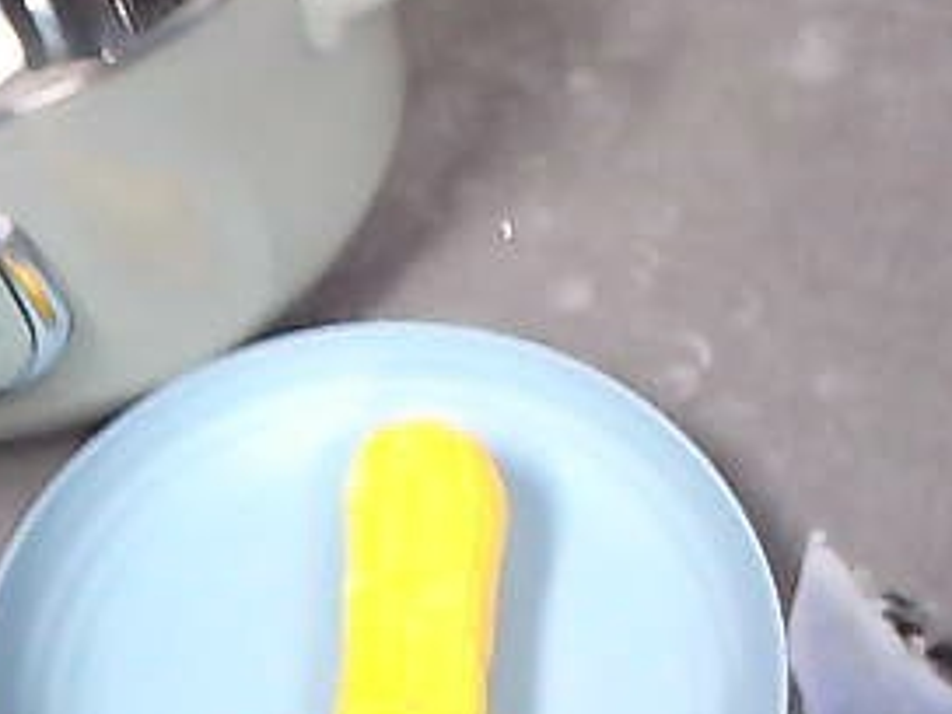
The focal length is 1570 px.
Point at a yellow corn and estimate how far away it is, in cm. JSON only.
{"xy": [428, 512], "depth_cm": 38.8}
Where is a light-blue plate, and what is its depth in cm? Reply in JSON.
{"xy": [155, 642], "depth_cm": 41.7}
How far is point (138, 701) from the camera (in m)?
0.406
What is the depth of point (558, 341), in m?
0.464
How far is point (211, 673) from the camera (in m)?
0.408
